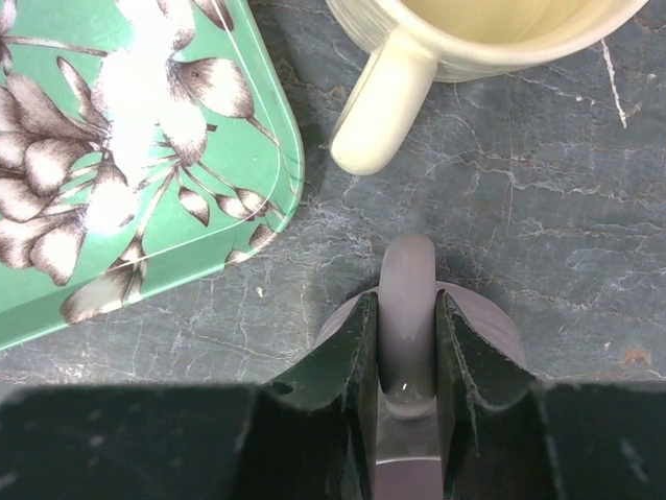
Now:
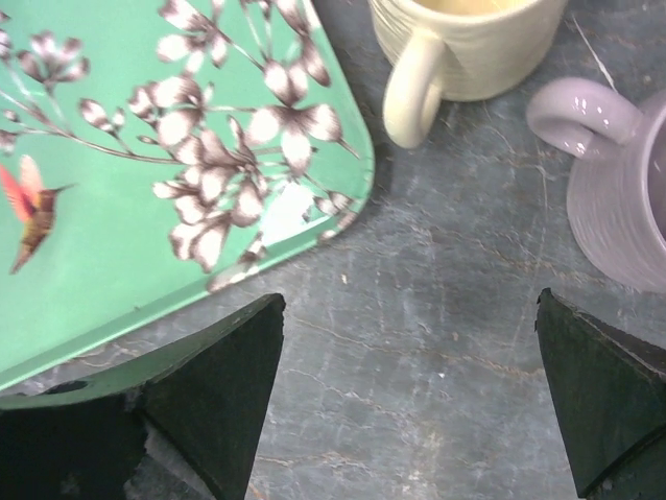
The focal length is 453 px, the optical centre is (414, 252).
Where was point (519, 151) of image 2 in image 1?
[488, 152]
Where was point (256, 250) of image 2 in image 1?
[134, 258]
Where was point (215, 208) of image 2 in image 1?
[58, 200]
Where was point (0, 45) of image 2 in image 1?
out of view
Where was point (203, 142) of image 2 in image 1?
[15, 96]
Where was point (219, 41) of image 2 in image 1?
out of view
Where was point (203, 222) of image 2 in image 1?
[40, 219]
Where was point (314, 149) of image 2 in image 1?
[211, 127]
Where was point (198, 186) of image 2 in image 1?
[22, 166]
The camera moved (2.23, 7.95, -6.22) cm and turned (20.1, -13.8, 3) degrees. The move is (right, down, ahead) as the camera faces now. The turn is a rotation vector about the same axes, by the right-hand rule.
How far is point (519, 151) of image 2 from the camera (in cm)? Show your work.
Same point in image 1: (488, 152)
Lens distortion: small
With the camera's turn undone = (488, 152) rotated by (-20.1, 13.8, -3) degrees = (604, 305)
Disparity in y = 305 - 151 = 154 px
Pixels from centre = 305 - 252 = 53 px
Depth = (focal length * move down - pixels from centre * move ahead) / disparity = (453 * 7.95 - 53 * (-6.22)) / 154 = (3601.35 - (-329.66)) / 154 = 3931.01 / 154 = 25.5 cm
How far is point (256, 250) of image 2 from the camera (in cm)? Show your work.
Same point in image 1: (134, 258)
Lens distortion: small
With the camera's turn undone = (134, 258) rotated by (-20.1, 13.8, -3) degrees = (259, 427)
Disparity in y = 427 - 250 = 177 px
Pixels from centre = 427 - 252 = 175 px
Depth = (focal length * move down - pixels from centre * move ahead) / disparity = (453 * 7.95 - 175 * (-6.22)) / 177 = (3601.35 - (-1088.5)) / 177 = 4689.85 / 177 = 26.5 cm
